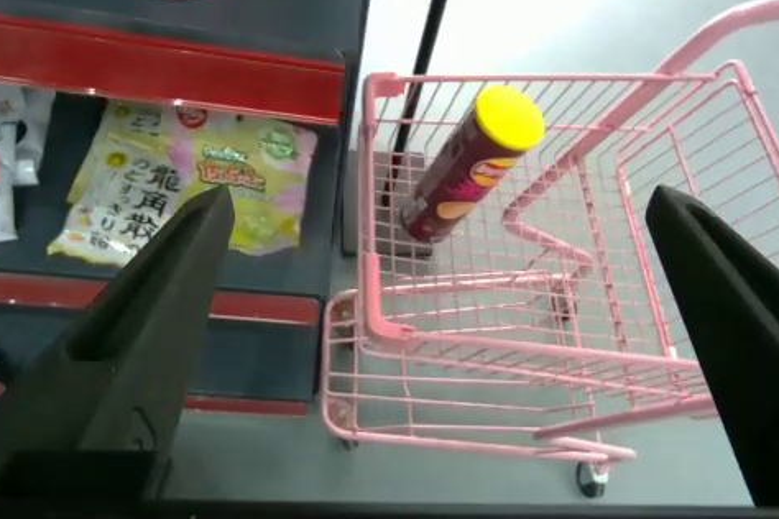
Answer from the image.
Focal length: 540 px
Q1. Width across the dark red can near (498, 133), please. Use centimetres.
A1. 6.4 centimetres

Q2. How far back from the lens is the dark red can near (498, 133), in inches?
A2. 19.0 inches

